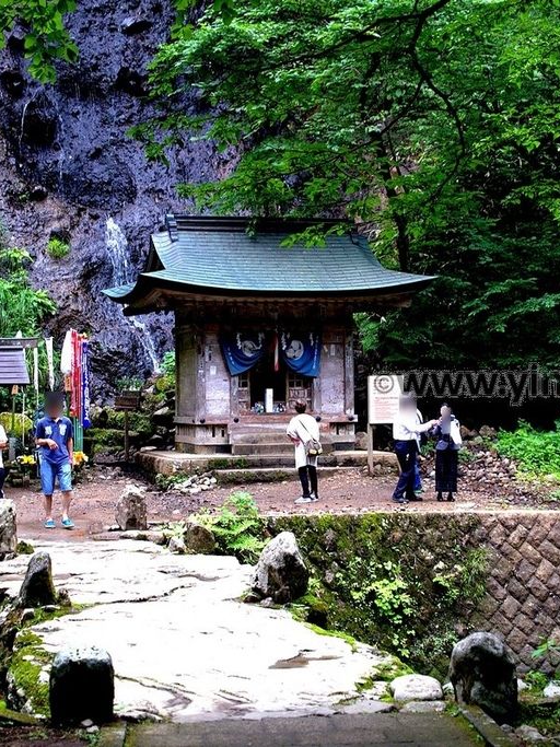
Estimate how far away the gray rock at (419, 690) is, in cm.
451.6
